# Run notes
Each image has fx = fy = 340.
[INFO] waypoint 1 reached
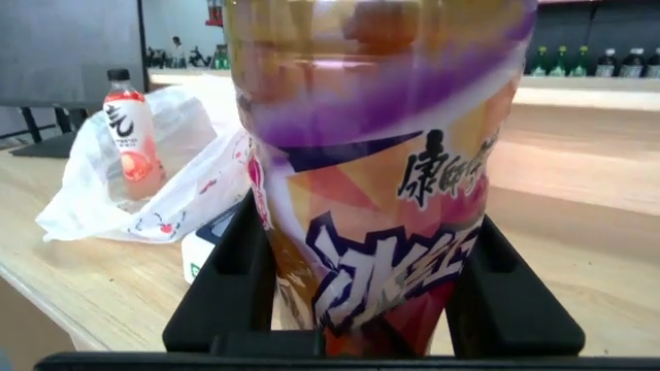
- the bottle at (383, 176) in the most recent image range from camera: 6.3 cm
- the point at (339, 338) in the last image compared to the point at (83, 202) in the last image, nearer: the point at (339, 338) in the last image
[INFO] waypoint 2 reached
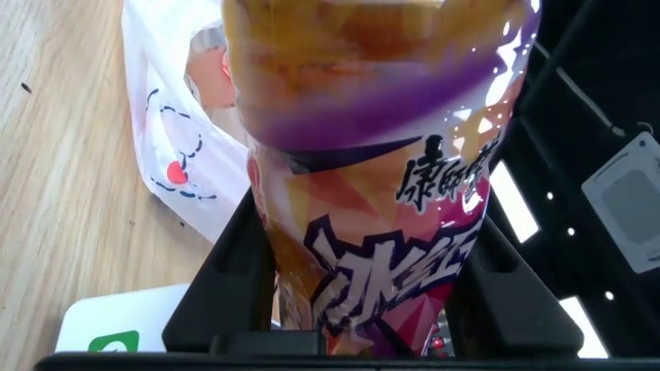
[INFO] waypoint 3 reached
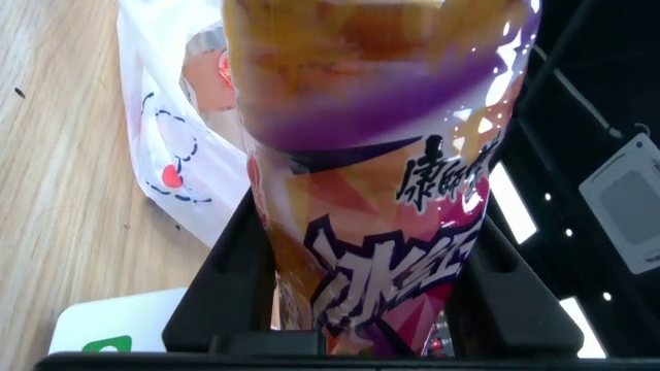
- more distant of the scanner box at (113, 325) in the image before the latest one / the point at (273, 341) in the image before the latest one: the scanner box at (113, 325) in the image before the latest one
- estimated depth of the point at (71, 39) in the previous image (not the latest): 17.7 cm
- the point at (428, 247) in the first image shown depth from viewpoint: 7.3 cm
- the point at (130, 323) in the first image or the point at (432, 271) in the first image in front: the point at (432, 271) in the first image
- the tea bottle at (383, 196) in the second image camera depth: 6.6 cm
